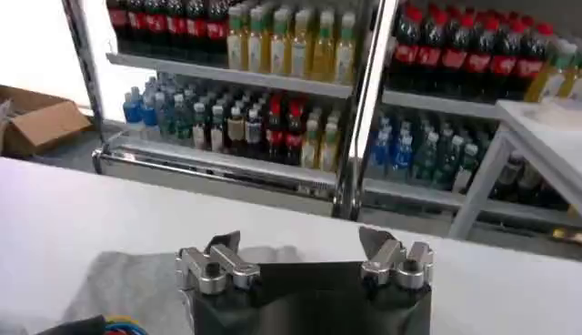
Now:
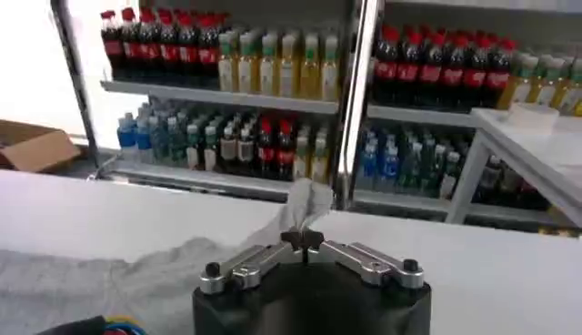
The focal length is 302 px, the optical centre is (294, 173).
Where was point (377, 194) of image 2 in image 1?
[388, 184]
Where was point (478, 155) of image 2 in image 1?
[500, 151]
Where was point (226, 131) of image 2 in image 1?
[234, 111]
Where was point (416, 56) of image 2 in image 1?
[441, 39]
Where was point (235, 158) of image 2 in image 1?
[242, 140]
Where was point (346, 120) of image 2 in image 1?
[360, 105]
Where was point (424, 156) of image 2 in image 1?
[439, 146]
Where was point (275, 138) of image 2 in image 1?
[284, 121]
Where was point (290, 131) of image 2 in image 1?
[300, 114]
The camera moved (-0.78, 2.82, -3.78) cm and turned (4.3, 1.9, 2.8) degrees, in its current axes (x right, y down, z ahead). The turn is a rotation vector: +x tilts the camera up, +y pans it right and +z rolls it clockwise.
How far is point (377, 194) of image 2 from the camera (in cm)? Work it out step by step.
Same point in image 1: (388, 184)
Lens distortion: small
Corrected for the turn = (388, 184) rotated by (-4.3, -1.9, -2.8) degrees = (379, 202)
Parallax in y = 202 - 194 = 8 px, too small to triangulate
Estimated depth ≈ 115.2 cm
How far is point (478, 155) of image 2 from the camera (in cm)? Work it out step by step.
Same point in image 1: (500, 151)
Lens distortion: small
Corrected for the turn = (500, 151) rotated by (-4.3, -1.9, -2.8) degrees = (484, 164)
Parallax in y = 164 - 155 = 9 px, too small to triangulate
Estimated depth ≈ 86.9 cm
